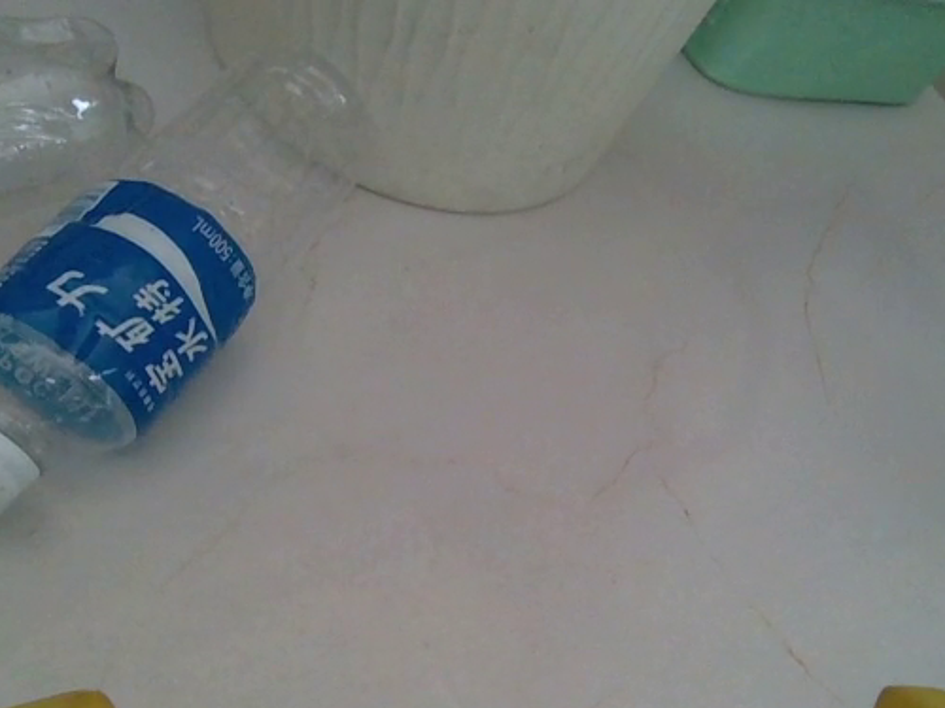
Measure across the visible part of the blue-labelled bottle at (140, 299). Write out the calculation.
Real size ≈ 6.0 cm
Endpoints: (60, 213), (203, 366)
Size in pixels = √((203 − 60)² + (366 − 213)²) = 209 px
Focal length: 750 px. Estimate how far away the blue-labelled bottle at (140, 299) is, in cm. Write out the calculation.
Distance = focal length × real size / size in pixels = 750 × 6.0 / 209 = 21.5 cm
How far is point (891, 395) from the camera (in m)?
0.40
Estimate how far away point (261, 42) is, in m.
0.30
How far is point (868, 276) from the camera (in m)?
0.44
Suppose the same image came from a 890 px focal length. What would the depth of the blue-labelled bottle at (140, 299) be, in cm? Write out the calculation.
Distance = focal length × real size / size in pixels = 890 × 6.0 / 209 = 25.6 cm
